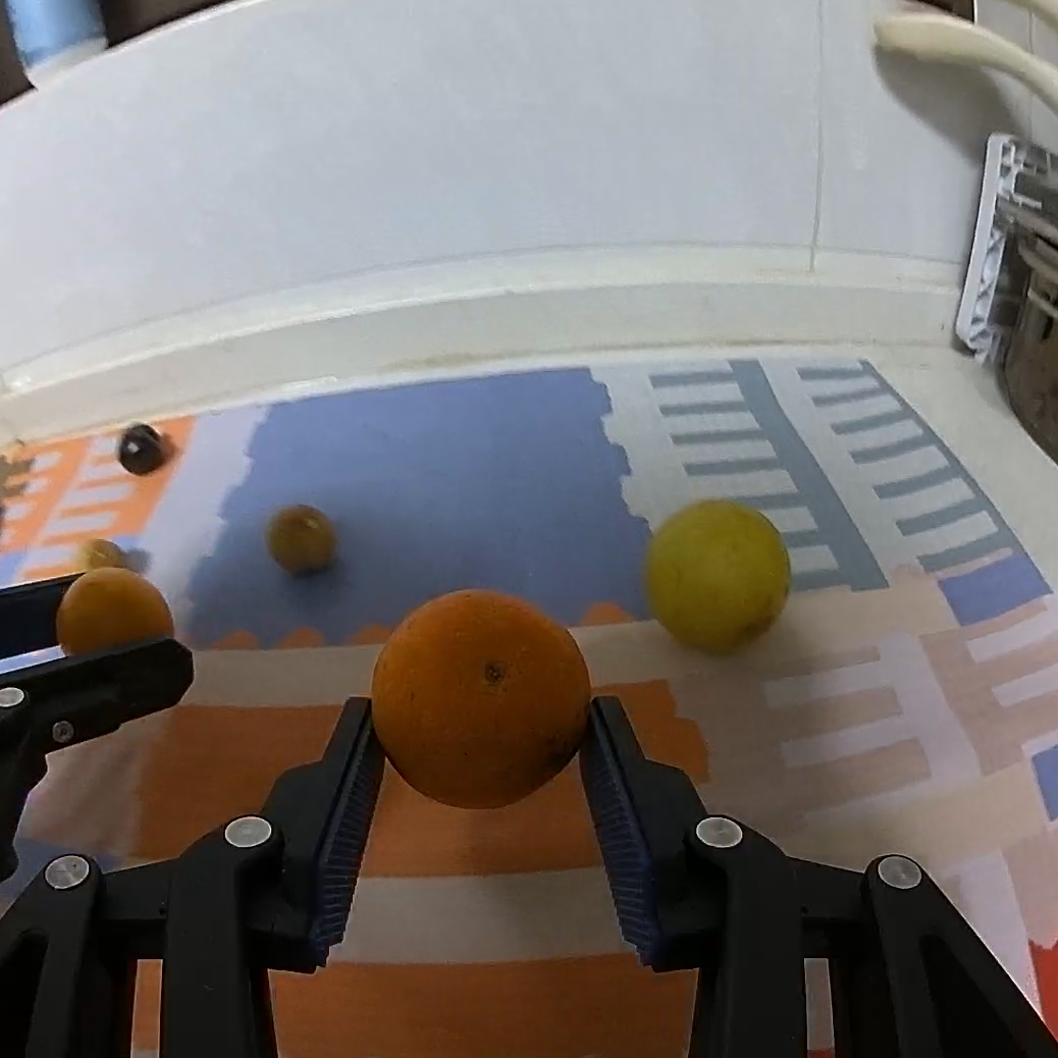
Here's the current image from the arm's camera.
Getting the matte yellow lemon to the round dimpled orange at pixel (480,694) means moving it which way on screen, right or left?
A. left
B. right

A.

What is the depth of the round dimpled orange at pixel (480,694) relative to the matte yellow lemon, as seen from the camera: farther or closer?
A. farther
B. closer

B.

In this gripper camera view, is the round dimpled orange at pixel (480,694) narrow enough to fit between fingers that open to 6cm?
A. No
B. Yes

B.

